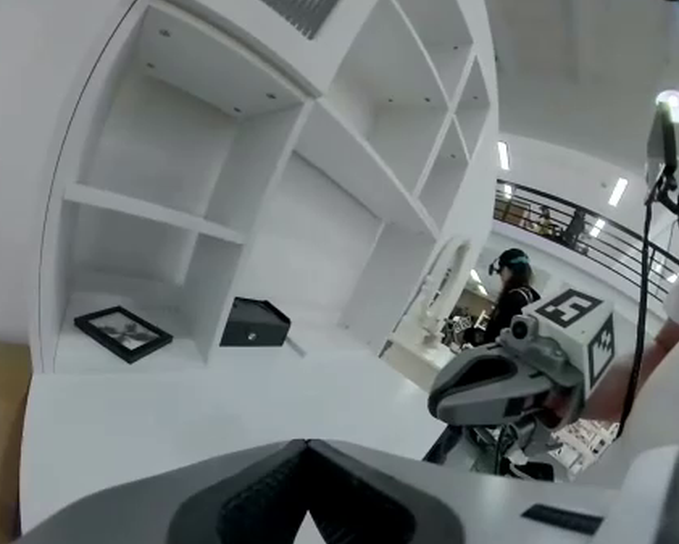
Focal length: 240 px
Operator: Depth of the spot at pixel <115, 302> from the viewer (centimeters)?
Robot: 39.6 cm
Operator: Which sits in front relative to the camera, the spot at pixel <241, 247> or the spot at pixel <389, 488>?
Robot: the spot at pixel <389, 488>
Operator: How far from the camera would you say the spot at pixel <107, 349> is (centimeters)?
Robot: 27.8 cm
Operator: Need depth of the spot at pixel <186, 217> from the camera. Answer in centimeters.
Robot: 30.0 cm
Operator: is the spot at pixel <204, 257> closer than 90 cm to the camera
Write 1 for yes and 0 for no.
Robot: 1
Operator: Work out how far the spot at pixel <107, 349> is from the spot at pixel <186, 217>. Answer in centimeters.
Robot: 25.8 cm
